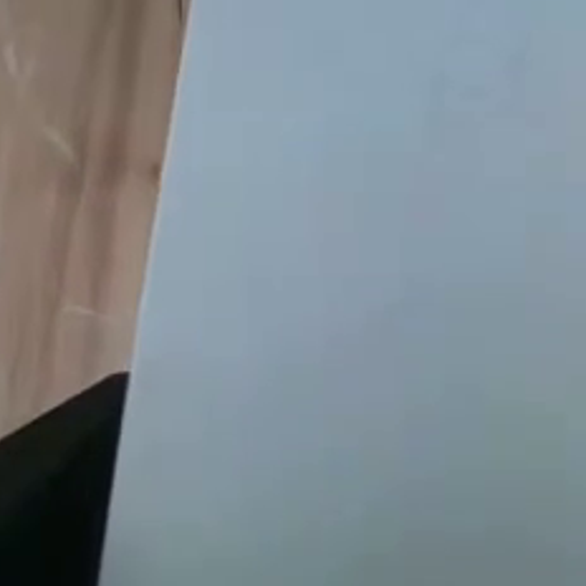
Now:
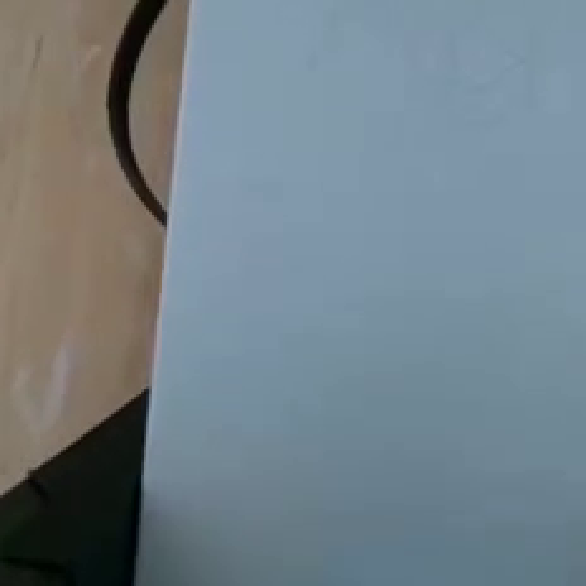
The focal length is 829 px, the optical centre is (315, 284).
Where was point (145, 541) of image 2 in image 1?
on the gripper
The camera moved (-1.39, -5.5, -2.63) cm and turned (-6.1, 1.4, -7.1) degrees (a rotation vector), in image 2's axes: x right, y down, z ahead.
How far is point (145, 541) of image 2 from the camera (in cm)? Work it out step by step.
In image 1: it moves with the camera, so can't triangulate
Depth by eye ≈ 7.5 cm
